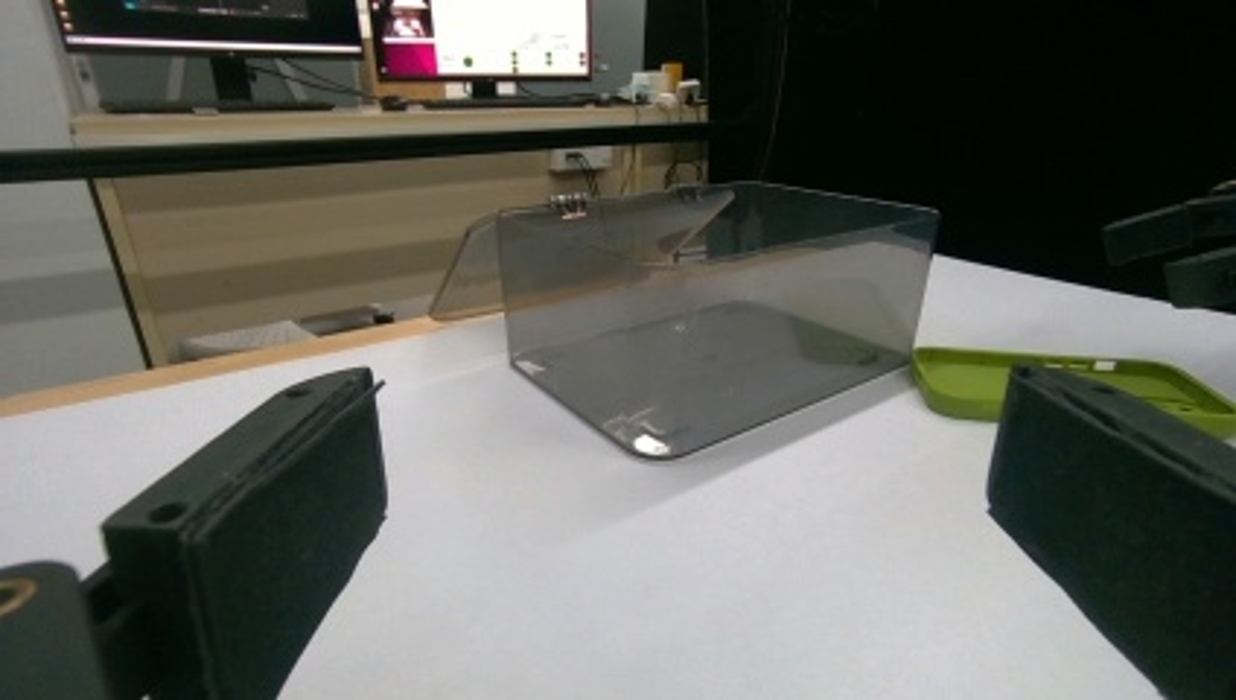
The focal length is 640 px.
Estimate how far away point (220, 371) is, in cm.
45.6
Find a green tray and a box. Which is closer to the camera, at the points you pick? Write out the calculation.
Green tray: pixel (960, 374), depth ≈ 39.1 cm
Box: pixel (715, 301), depth ≈ 28.7 cm
Comparison: 28.7 < 39.1
Closer: box
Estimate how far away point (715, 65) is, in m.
1.535
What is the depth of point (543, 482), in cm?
29.1
